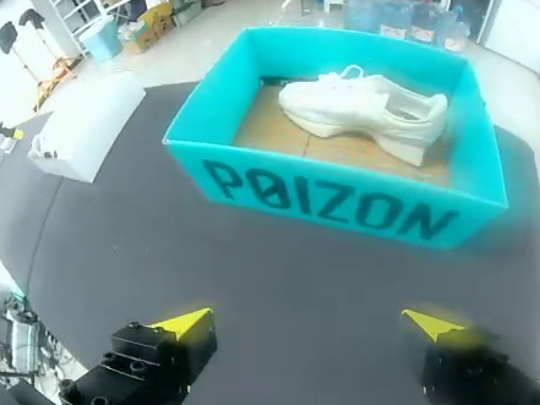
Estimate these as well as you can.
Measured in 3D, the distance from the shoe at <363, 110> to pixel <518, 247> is 0.361 metres.
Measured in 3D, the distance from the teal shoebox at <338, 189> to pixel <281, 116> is 0.259 metres.
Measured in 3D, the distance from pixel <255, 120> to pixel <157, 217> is 0.257 metres.
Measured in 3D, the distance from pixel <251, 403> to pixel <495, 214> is 0.397 metres.
